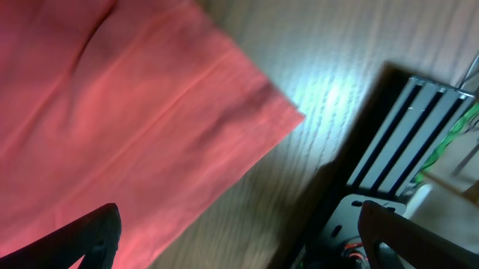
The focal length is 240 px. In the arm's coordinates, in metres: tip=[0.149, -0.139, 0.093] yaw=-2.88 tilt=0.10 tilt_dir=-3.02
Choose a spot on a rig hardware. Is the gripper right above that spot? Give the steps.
Rig hardware: at (405, 127)
Where the gripper would land: (224, 119)
Gap right in the picture ≈ 0.141 m
Gap up in the picture ≈ -0.005 m
Picture right, in the arm's axes = (cos(yaw), sin(yaw)) = (cos(-2.88), sin(-2.88)) = (-0.966, -0.259)
Picture up, in the arm's axes = (-sin(yaw), cos(yaw)) = (0.259, -0.966)
Move = gap right · picture right + gap up · picture up = 0.141 · (-0.966, -0.259) + (-0.005) · (0.259, -0.966) = (-0.138, -0.032) m
Target = tip + move = (0.149, -0.139) + (-0.138, -0.032) = (0.011, -0.171) m
Length of the move = √((-0.138)² + (-0.032)²) = 0.142 m
Lined up (within 0.02 m)? 0.142 ≥ 0.02, so no
